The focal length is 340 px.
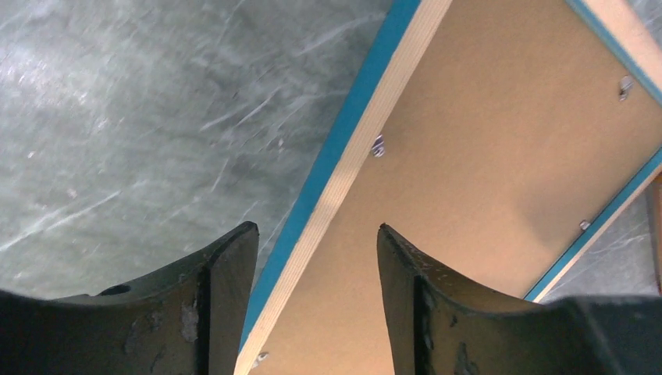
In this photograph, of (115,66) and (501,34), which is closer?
(115,66)

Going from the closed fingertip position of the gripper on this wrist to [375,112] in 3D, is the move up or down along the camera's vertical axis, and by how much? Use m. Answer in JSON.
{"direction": "up", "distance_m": 0.055}

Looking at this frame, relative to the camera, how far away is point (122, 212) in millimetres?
163

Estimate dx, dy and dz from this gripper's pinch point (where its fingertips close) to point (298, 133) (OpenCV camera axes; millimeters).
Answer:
(-10, -47, 26)

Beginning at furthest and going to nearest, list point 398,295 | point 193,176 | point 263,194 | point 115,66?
point 263,194, point 193,176, point 115,66, point 398,295

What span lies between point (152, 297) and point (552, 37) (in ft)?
0.76

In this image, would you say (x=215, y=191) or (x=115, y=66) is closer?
(x=115, y=66)

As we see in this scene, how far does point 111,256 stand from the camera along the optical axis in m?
0.17

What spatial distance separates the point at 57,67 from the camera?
0.404 ft

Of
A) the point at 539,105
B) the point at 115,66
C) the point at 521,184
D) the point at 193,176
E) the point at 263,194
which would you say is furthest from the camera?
the point at 521,184

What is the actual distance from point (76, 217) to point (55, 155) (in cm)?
3.3

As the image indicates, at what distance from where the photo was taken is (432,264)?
0.319ft

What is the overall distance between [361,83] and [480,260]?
0.21 metres

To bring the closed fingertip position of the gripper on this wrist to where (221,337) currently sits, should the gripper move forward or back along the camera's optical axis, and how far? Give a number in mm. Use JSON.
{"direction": "back", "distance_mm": 51}

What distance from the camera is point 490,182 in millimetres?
241

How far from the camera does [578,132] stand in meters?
0.25

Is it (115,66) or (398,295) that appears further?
(115,66)

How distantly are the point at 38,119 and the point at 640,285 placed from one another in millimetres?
822

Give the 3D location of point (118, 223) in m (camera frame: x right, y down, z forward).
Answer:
(-0.105, 0.017, 0.165)

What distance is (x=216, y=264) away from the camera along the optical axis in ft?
0.31

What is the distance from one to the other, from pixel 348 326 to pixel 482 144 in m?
0.17

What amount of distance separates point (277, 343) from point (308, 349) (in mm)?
34

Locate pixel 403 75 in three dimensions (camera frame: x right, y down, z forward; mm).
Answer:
(35, -54, 159)

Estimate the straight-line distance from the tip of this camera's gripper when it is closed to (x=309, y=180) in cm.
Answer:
4.9

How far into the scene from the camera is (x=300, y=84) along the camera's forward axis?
6.36 inches

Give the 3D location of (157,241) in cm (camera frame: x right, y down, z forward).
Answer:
(-9.2, 2.7, 17.9)

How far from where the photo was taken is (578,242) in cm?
34.6
